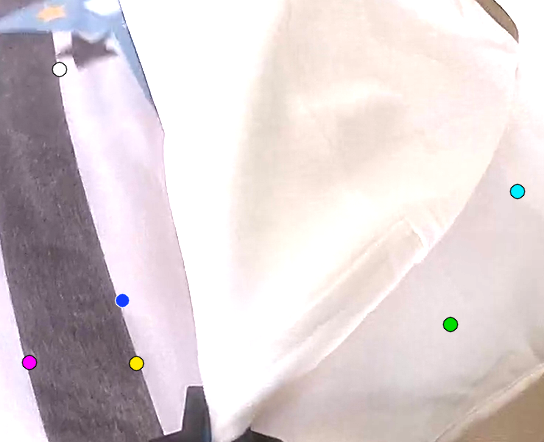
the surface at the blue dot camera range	16.6 centimetres.
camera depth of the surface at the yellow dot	15.5 centimetres.
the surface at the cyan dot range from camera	23.4 centimetres.
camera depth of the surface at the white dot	21.6 centimetres.
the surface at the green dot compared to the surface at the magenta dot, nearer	The surface at the magenta dot.
